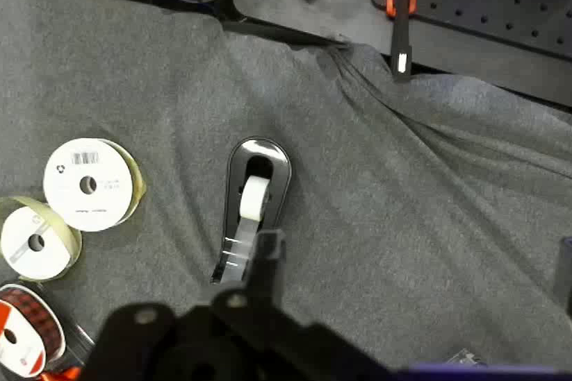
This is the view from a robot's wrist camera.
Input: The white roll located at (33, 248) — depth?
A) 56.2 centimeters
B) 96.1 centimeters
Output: A
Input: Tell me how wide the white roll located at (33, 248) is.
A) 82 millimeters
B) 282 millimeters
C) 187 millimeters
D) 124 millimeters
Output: A
